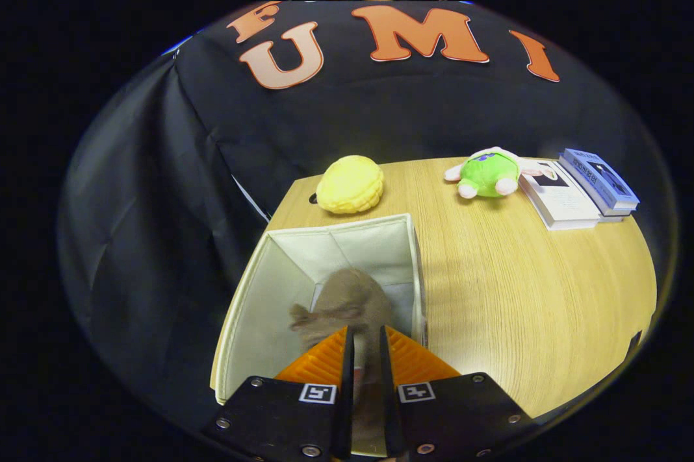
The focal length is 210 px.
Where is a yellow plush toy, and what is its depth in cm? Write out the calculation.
Position in the image: (350, 184)
Endpoints: (318, 184), (383, 184)
Apparent size = 383 - 318 = 65 px
Actual size ≈ 14.1 cm
Depth = focal length * actual size / apparent size = 210 * 14.1 / 65 = 45.6 cm
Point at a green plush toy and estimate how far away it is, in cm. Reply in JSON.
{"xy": [486, 174], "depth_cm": 34.5}
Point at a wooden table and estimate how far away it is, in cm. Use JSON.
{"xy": [529, 304], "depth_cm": 25.0}
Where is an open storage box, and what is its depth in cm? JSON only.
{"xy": [256, 304], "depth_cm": 22.2}
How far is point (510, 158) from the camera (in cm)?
31.8
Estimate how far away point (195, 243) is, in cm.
61.0
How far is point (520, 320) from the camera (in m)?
0.239
